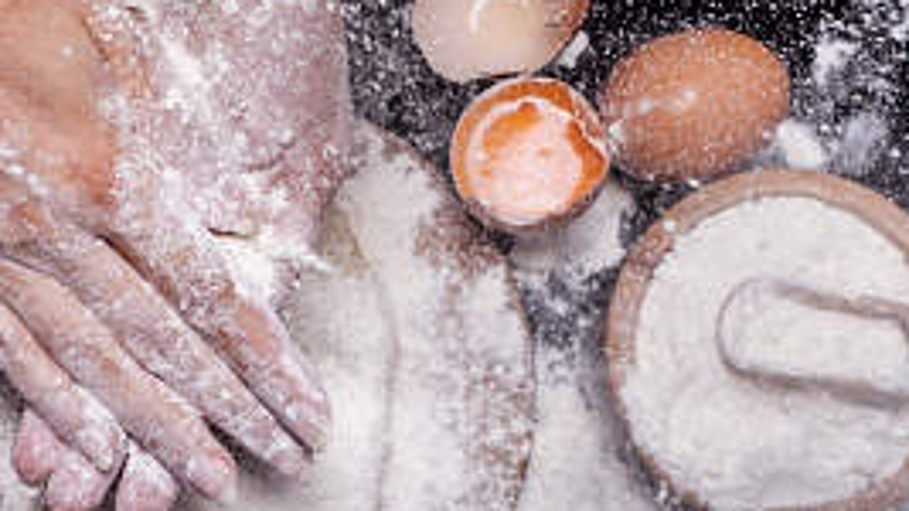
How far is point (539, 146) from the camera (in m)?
0.407
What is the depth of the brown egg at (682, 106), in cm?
40.2
